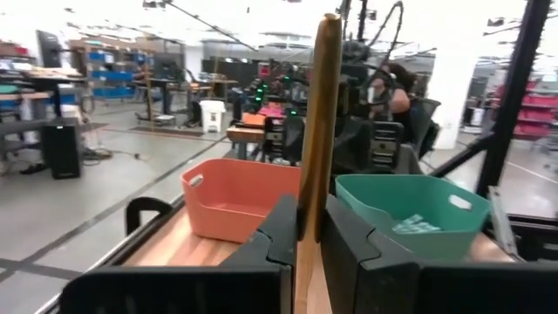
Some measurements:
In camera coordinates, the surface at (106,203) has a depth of 2.566 meters.
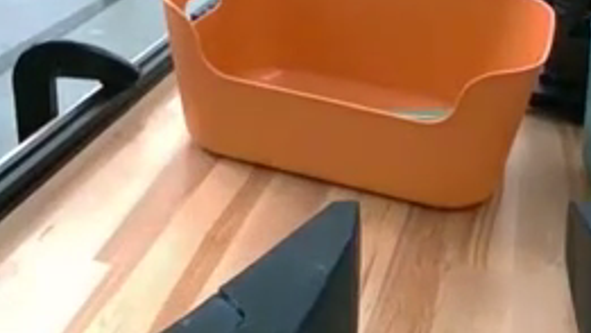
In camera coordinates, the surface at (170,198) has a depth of 0.523 meters.
